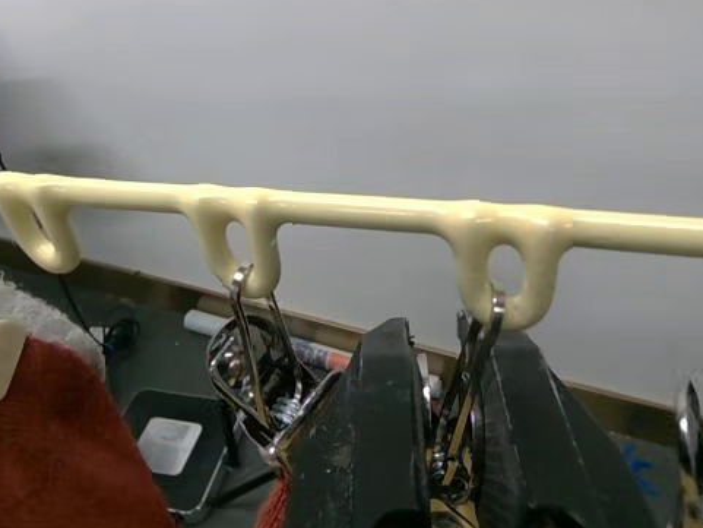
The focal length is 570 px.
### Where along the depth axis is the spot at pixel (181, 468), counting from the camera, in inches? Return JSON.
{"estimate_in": 36.7}

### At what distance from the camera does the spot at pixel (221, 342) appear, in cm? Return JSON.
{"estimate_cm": 11.2}

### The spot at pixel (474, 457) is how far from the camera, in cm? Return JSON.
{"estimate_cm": 7.9}

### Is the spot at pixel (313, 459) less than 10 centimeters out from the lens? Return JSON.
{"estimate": true}

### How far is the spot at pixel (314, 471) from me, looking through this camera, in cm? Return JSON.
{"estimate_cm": 6.5}

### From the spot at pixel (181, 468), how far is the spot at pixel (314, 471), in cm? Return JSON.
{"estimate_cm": 96.1}

